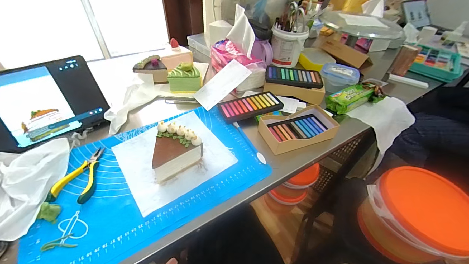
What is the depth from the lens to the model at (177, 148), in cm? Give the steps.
Edges: (161, 121), (161, 182)
True span across the line of sight ≈ 11.9 cm
Apparent span = 182 - 121 = 61 px
Focal length ≈ 200 px
Distance from the camera = focal length × true span / apparent span = 200 × 11.9 / 61 = 39.0 cm
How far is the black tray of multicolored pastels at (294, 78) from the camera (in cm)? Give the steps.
Edges: (265, 73), (323, 81)
True span across the line of sight ≈ 16.9 cm
Apparent span = √((323 - 265)² + (81 - 73)²) = 59 px
Distance from the camera = focal length × true span / apparent span = 200 × 16.9 / 59 = 57.3 cm
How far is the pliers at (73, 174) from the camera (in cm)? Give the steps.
Edges: (45, 199), (103, 153)
True span across the line of sight ≈ 13.6 cm
Apparent span = √((103 - 45)² + (199 - 153)²) = 74 px
Distance from the camera = focal length × true span / apparent span = 200 × 13.6 / 74 = 36.8 cm
